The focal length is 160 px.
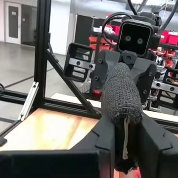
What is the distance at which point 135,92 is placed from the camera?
0.106m

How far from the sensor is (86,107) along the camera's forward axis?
0.645 metres

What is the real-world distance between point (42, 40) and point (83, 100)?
26.3cm

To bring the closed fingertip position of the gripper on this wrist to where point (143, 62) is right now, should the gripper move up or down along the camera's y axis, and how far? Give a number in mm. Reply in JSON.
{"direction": "up", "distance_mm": 54}

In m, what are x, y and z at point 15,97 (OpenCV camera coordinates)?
(-0.302, 0.034, 0.699)

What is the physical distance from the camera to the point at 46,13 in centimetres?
56.3

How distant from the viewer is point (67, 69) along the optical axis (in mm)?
253

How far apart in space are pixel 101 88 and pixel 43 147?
1.035 feet

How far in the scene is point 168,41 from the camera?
2.033 meters

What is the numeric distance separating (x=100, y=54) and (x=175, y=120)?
23.83 inches

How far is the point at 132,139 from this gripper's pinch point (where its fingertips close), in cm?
2.3

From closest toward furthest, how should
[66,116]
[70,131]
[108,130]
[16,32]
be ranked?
[108,130] → [70,131] → [66,116] → [16,32]

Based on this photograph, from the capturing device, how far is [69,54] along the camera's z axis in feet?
0.802

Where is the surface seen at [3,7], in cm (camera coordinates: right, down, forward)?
(-243.9, -235.0, 488.2)

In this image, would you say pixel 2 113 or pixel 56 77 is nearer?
pixel 2 113

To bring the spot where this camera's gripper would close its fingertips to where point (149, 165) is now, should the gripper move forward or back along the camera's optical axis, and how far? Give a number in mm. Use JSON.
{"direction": "back", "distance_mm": 39}

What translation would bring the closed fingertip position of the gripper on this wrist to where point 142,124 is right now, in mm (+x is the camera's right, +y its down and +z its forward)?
(4, -1, -28)

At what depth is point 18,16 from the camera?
4.891 m

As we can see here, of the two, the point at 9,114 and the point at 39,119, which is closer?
the point at 39,119

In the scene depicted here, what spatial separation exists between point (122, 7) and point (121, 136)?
16.557ft

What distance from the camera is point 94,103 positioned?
761 millimetres

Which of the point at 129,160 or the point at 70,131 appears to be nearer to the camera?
the point at 129,160

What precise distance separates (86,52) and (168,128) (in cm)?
51.7

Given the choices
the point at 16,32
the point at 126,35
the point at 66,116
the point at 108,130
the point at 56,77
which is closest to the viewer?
the point at 108,130

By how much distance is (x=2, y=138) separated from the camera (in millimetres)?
463

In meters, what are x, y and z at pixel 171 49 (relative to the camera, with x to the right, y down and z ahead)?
(1.137, -0.544, 2.082)

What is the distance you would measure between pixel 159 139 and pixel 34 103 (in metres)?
0.649
